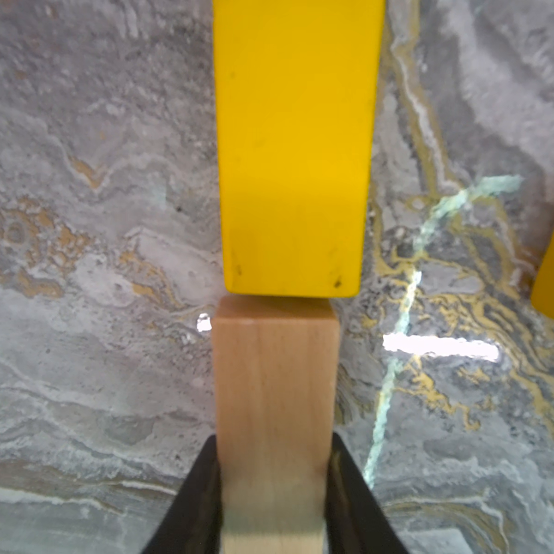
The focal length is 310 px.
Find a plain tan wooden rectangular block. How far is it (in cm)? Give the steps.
Position in the image: (275, 337)
Opposite edges: (216, 424), (332, 424)
Apparent size = 332 - 216 = 116 px
Physical size ≈ 2.8 cm
Depth = focal length · physical size / apparent size = 310 · 2.8 / 116 = 7.5 cm
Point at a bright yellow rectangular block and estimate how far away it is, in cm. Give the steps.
Position in the image: (294, 51)
Opposite edges: (218, 148), (370, 148)
Apparent size = 370 - 218 = 152 px
Physical size ≈ 2.9 cm
Depth = focal length · physical size / apparent size = 310 · 2.9 / 152 = 5.9 cm
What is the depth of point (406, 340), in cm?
8.5
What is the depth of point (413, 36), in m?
0.065
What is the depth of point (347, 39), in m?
0.054
